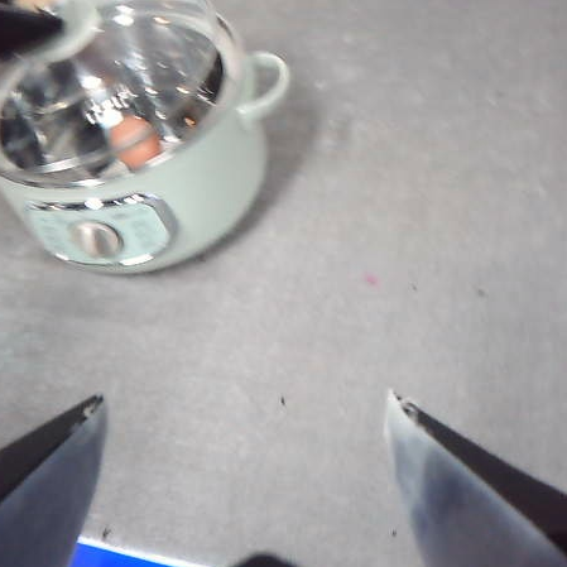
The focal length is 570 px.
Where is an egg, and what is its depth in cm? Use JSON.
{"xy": [135, 131], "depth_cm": 54.3}
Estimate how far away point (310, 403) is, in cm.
44.4
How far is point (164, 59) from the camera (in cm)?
53.0
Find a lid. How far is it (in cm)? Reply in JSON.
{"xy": [87, 106], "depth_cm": 53.4}
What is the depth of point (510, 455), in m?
0.398
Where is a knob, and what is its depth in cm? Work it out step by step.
Pixel: (96, 239)
Edges: (80, 222), (113, 256)
Apparent span = √((113 - 80)² + (256 - 222)²) = 47 px
Real span ≈ 3.7 cm
Depth = focal length × real span / apparent span = 570 × 3.7 / 47 = 44.9 cm
